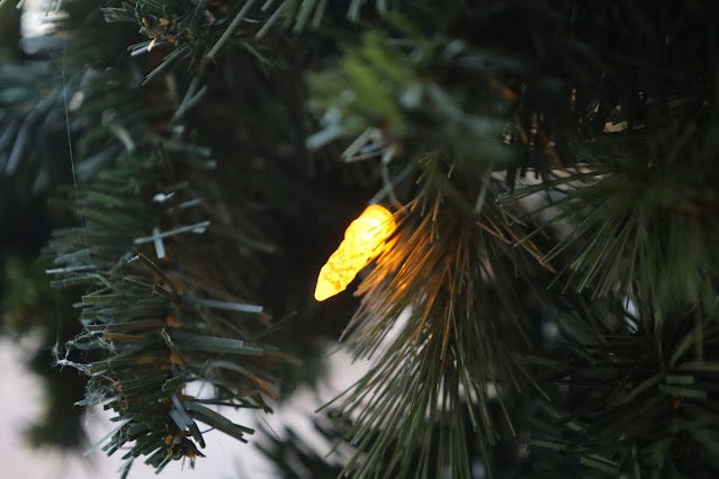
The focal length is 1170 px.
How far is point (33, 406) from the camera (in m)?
0.375
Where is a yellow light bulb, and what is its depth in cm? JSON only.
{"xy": [354, 251], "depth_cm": 27.4}
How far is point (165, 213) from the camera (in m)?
0.311
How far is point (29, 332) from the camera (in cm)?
35.1
